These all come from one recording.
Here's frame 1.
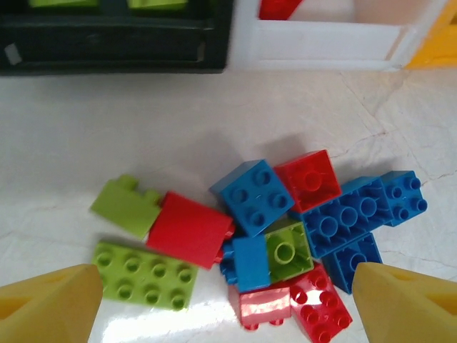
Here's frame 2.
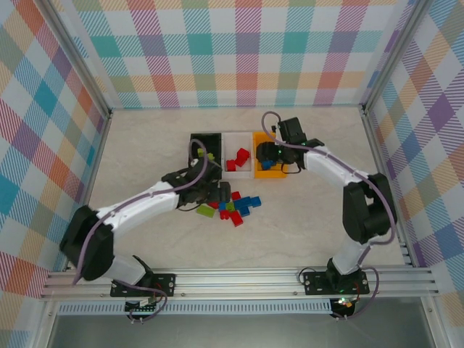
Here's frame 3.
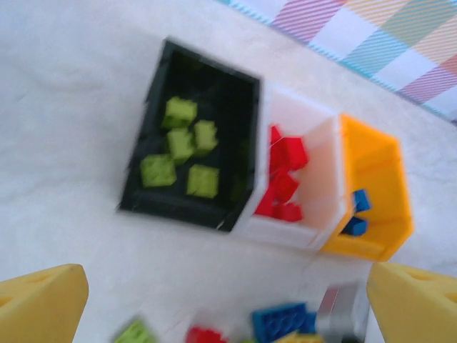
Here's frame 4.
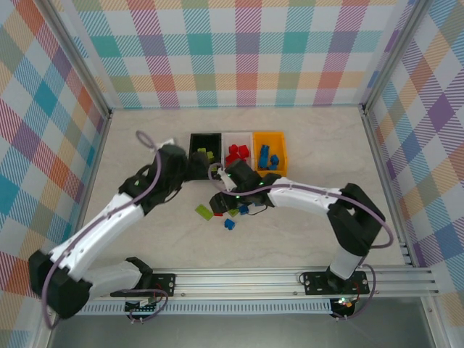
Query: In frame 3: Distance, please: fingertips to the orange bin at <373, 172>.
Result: about 415 mm
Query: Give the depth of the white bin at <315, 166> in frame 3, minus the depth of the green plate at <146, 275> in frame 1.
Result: 210 mm
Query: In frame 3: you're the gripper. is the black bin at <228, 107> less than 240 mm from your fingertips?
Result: no
